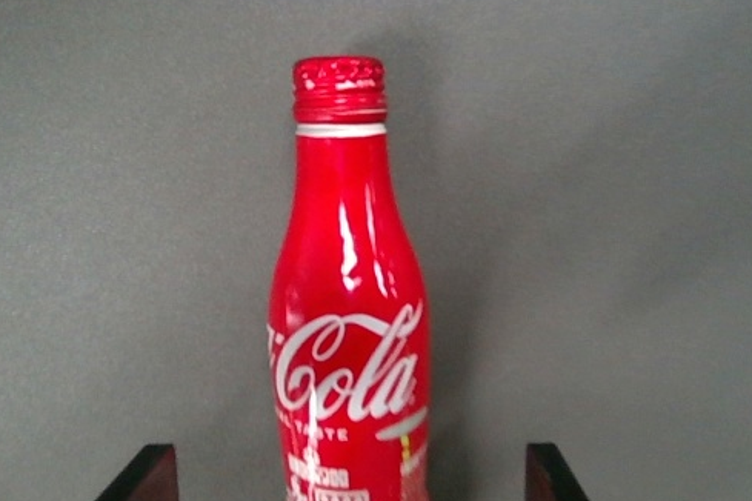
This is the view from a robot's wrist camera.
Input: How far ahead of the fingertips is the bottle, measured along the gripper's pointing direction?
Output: 1.1 centimeters
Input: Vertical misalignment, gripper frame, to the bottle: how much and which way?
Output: 3.1 centimeters up
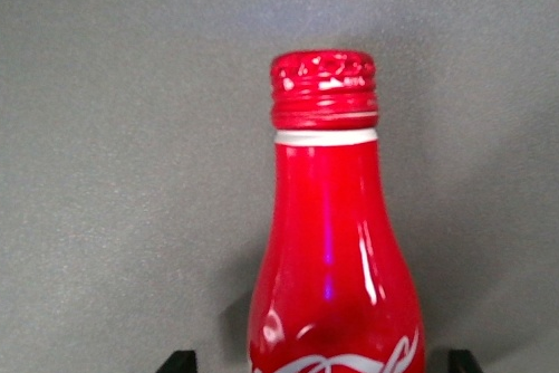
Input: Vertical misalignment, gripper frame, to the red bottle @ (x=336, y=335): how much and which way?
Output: 3.0 centimeters up
